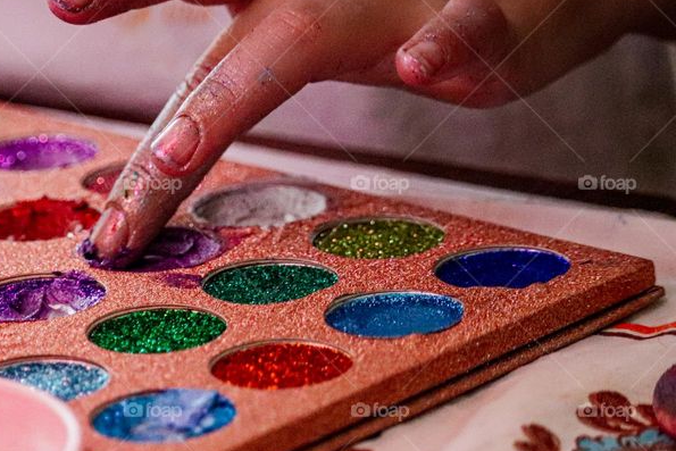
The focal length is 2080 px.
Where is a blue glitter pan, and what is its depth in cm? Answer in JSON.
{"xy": [394, 314], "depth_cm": 36.9}
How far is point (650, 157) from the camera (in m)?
0.470
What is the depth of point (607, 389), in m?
0.345
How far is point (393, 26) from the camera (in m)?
0.398
